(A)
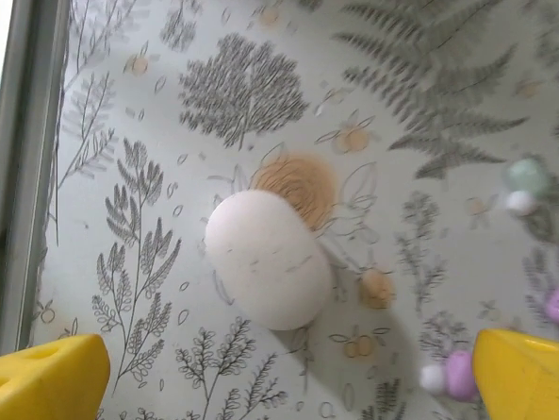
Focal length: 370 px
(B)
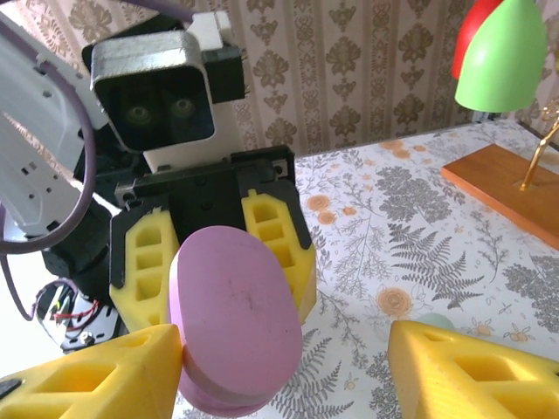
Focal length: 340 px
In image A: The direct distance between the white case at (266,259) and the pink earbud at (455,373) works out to 0.096 m.
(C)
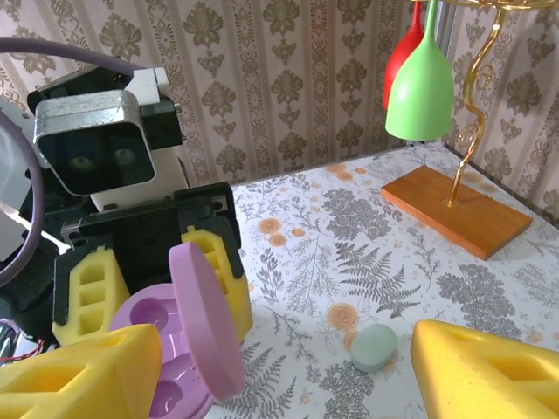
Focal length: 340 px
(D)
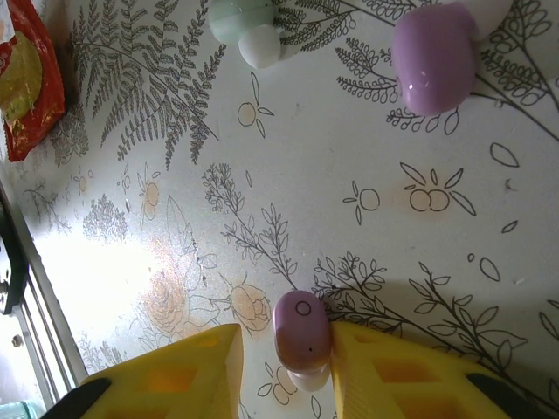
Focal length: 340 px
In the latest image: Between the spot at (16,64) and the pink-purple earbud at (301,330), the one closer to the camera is the pink-purple earbud at (301,330).
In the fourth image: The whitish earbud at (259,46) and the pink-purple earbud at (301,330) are 0.080 m apart.
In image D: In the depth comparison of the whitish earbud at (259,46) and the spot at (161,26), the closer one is the whitish earbud at (259,46).
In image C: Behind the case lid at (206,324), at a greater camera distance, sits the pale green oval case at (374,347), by 0.279 m.
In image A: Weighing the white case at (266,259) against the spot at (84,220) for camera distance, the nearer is the white case at (266,259).
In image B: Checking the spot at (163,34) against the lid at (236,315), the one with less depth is the lid at (236,315).
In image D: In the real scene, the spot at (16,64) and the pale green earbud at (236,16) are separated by 0.216 m, point to point.
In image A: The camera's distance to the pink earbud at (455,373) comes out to 0.155 m.
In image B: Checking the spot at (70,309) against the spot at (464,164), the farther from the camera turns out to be the spot at (464,164).
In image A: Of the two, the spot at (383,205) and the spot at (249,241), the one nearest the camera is the spot at (249,241).
